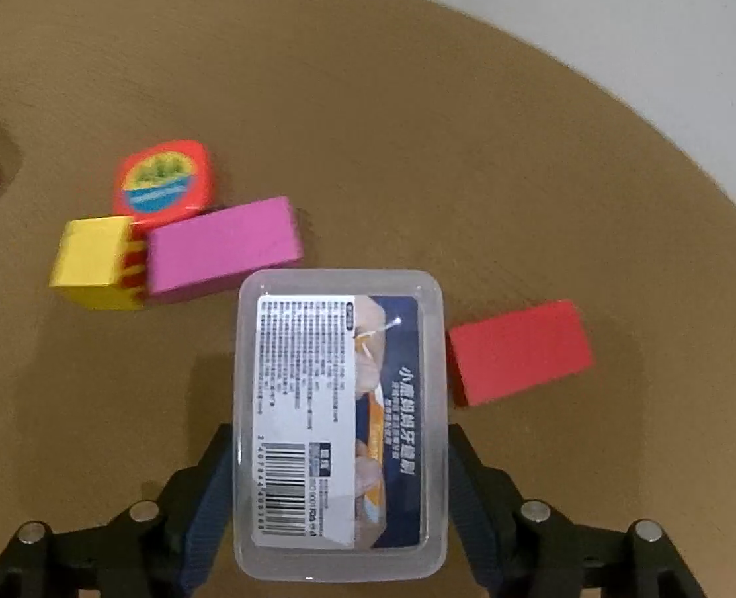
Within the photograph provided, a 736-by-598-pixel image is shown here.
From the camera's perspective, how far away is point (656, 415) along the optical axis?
16.9cm

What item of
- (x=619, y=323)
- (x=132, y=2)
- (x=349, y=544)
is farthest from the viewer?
(x=132, y=2)

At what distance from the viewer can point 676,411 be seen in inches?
6.69

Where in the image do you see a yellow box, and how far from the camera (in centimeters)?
(98, 262), 14.4 centimeters

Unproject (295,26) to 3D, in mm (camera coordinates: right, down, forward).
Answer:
(-49, -198, 244)

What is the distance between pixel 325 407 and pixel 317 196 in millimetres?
119

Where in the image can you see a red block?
[518,352]

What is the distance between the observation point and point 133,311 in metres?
0.168

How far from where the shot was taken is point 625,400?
6.71 inches

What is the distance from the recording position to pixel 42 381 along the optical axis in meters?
0.153

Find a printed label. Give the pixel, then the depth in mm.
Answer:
(340, 421), 105 mm

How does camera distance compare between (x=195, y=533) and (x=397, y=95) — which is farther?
(x=397, y=95)

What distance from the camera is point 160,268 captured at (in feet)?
0.492

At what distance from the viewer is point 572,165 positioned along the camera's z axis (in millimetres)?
217

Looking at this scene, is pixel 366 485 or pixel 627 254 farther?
pixel 627 254

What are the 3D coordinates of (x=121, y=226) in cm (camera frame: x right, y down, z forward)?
(-10.5, -3.2, 14.9)

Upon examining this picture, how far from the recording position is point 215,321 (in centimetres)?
17.0

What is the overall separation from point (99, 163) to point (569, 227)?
27.3cm

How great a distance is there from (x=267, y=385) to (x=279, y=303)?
0.077 feet

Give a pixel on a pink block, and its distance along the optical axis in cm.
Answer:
(224,249), 15.4 cm

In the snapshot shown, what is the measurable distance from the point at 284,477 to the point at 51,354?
15.0 cm
